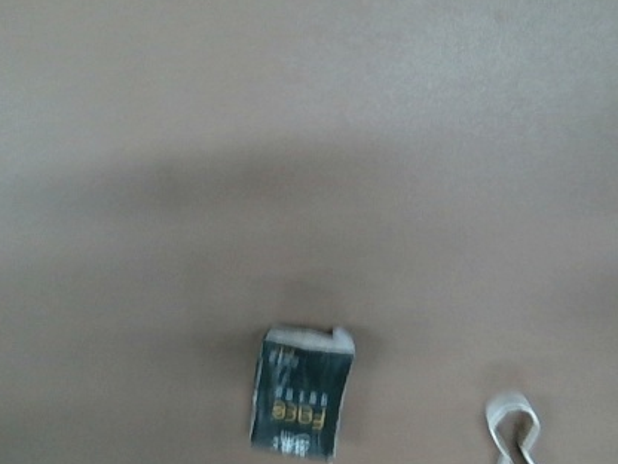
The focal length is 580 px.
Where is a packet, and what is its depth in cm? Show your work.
Position in the image: (300, 394)
Edge pixels: (286, 453), (311, 329)
Apparent size = √((311 - 286)² + (453 - 329)²) = 126 px
Physical size ≈ 8.1 cm
Depth = focal length × physical size / apparent size = 580 × 8.1 / 126 = 37.3 cm
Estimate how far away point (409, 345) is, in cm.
36.0
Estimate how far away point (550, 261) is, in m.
0.339
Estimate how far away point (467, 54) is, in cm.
30.7
